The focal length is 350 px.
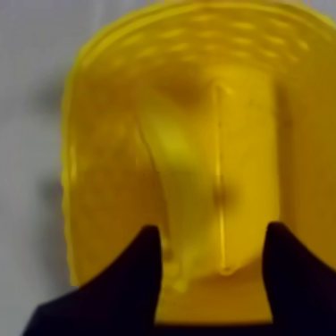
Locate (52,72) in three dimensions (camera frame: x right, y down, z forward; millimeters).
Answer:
(-130, -105, 359)

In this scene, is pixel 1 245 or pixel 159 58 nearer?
pixel 159 58

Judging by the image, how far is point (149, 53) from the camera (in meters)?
0.258

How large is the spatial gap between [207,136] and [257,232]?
98 millimetres

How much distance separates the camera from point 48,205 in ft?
1.184

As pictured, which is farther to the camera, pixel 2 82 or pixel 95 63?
pixel 2 82

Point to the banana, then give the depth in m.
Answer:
(178, 170), 0.308 m

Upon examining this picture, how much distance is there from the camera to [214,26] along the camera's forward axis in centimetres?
23.1

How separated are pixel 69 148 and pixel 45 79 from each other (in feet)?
0.565

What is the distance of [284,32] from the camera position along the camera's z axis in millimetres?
209

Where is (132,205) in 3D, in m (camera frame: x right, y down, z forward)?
(-0.030, 0.032, 0.292)

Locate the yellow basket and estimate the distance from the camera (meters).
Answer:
[319, 134], 0.236 meters

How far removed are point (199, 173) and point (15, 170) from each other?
216 millimetres

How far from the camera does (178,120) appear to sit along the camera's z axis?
30.8 centimetres

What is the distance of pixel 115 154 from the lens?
0.279 meters

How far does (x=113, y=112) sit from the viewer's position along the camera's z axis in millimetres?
270

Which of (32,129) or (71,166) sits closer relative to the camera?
(71,166)

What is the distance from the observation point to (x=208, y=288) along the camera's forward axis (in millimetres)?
304

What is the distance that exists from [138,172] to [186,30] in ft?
0.415
